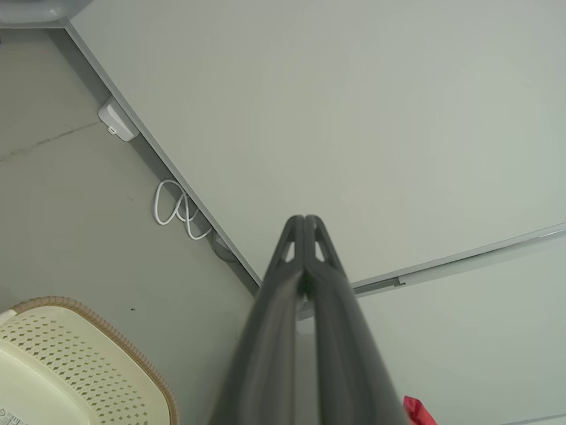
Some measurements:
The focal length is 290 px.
<question>Estimate the distance from the camera to the spot at pixel (38, 307). Answer in inches. No need to be exact. Say it as you would aloud.</question>
<answer>Fourteen inches.</answer>
<question>Would you say the spot at pixel (5, 198) or the spot at pixel (544, 284) is farther from the camera?</question>
<answer>The spot at pixel (544, 284).</answer>
<question>How far apart, point to point, are the spot at pixel (544, 284) and the spot at pixel (5, 198)? Answer in inches. No need to be exact. Say it as you would aloud.</question>
<answer>Fifty-two inches.</answer>
<question>The spot at pixel (47, 241) or the spot at pixel (92, 97), farther from camera?</question>
<answer>The spot at pixel (92, 97).</answer>
